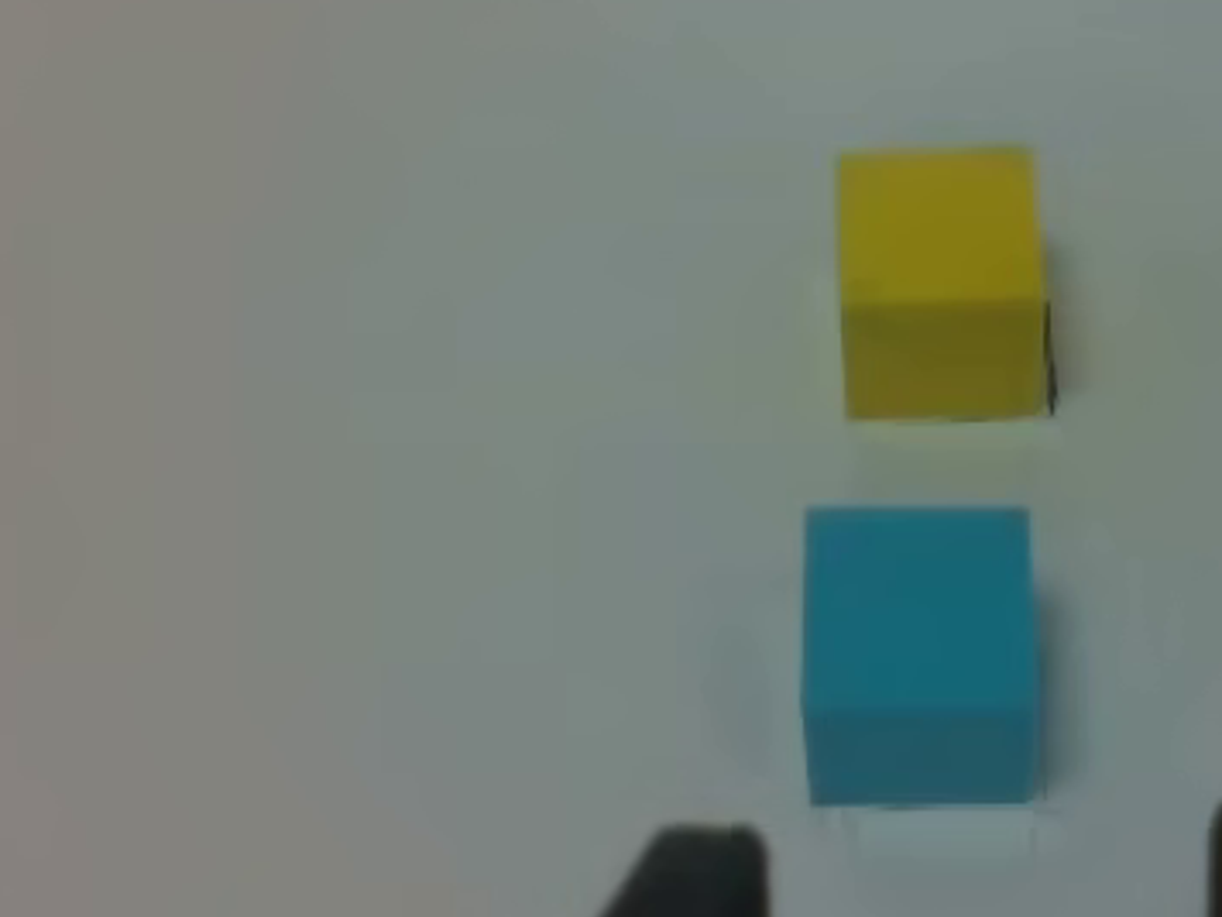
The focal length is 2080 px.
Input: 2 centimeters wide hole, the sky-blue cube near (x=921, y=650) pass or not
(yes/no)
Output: No
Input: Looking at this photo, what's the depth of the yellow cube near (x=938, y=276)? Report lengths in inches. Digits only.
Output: 16.2
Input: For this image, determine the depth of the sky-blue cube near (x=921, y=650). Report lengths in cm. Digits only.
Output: 36.4
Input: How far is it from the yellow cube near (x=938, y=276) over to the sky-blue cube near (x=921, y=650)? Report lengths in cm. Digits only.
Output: 8.4
